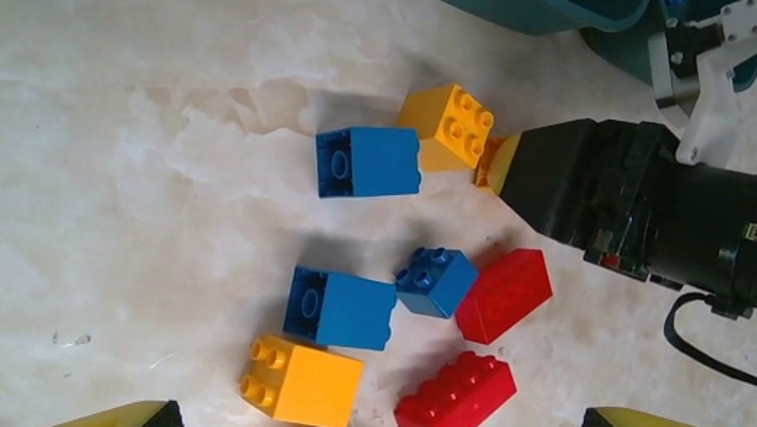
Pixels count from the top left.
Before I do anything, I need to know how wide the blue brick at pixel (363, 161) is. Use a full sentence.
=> The true width of the blue brick at pixel (363, 161) is 1.2 inches.
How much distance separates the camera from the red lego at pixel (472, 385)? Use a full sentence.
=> Relative to the camera, the red lego at pixel (472, 385) sits at a depth of 12.2 inches.
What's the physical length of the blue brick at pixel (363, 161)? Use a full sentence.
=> The actual length of the blue brick at pixel (363, 161) is close to 1.9 inches.
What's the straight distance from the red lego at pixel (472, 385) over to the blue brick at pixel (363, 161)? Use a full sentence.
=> The red lego at pixel (472, 385) and the blue brick at pixel (363, 161) are 5.5 inches apart.
